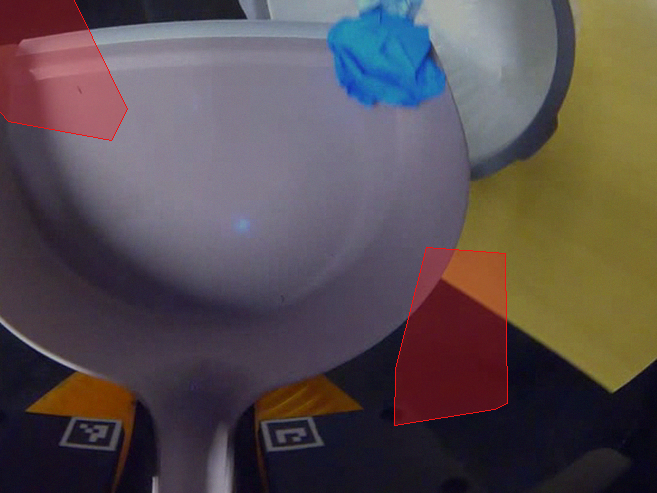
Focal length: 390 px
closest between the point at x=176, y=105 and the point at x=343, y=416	point at x=343, y=416
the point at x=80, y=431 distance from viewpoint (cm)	6
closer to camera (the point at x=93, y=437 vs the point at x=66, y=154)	point at x=93, y=437
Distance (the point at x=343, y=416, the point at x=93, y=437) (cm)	6
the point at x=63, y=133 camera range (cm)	11
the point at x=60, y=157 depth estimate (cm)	11
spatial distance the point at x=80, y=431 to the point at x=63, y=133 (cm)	11
